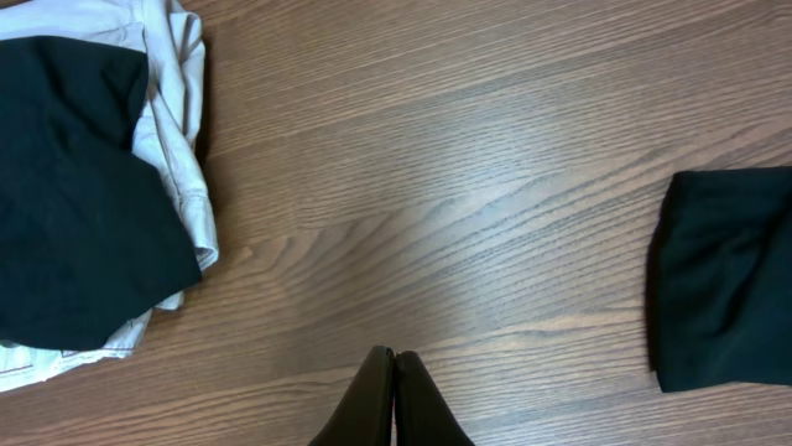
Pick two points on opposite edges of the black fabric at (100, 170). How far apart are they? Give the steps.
Physical span ~ 20.2 cm
Opposite edges: (100, 45), (100, 346)
Span in pixels = 346 - 45 = 301 px
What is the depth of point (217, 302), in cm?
36.6
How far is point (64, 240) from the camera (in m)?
0.243
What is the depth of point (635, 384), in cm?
33.6
